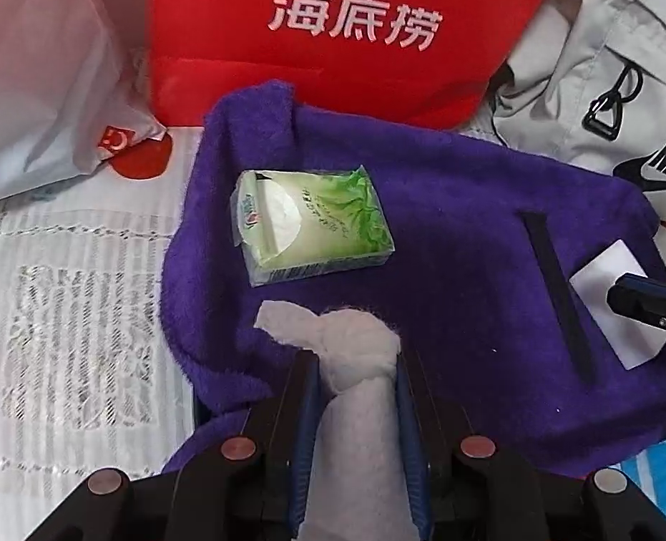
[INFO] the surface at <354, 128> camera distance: 25 centimetres
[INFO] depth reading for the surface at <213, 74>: 23 centimetres
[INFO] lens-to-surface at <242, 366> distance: 18 centimetres
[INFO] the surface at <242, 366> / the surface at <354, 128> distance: 15 centimetres
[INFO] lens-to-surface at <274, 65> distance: 23 centimetres
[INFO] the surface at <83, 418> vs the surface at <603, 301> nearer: the surface at <83, 418>
